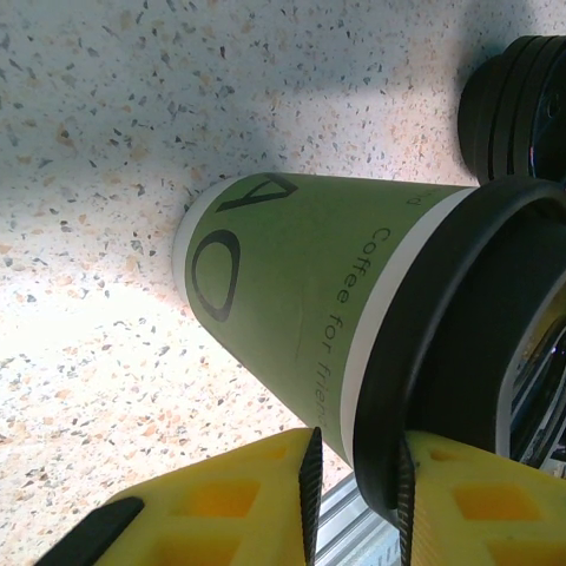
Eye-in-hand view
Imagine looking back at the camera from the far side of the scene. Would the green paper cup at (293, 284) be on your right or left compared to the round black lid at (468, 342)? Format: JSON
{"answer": "right"}
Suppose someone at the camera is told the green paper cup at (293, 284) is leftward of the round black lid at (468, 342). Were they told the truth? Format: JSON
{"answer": "yes"}
